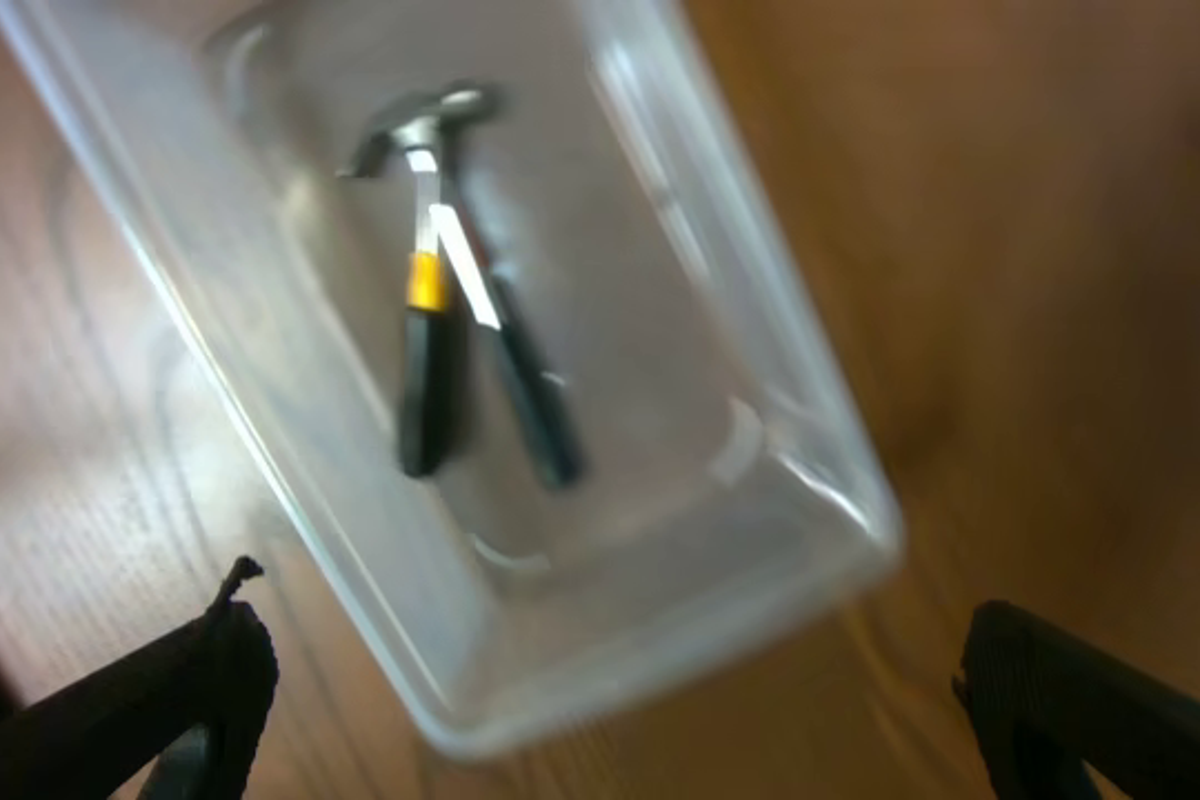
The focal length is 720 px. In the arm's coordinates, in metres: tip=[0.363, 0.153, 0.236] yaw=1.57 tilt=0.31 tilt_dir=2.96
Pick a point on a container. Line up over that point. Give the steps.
Container: at (541, 601)
Where the gripper would land: (583, 408)
Gap right in the picture: about -0.021 m
Gap up in the picture: about -0.097 m
Picture right, in the arm's axes = (cos(yaw), sin(yaw)) = (cos(1.57), sin(1.57)) = (0.001, 1.000)
Picture up, in the arm's axes = (-sin(yaw), cos(yaw)) = (-1.000, 0.001)
Move = gap right * picture right + gap up * picture up = -0.021 * (0.001, 1.000) + (-0.097) * (-1.000, 0.001) = (0.097, -0.021) m
Target = tip + move = (0.363, 0.153) + (0.097, -0.021) = (0.460, 0.132) m
Length of the move = sqrt(0.097^2 + (-0.021)^2) = 0.099 m
Lined up before moving (within 0.02 m)? 0.099 >= 0.02, so no
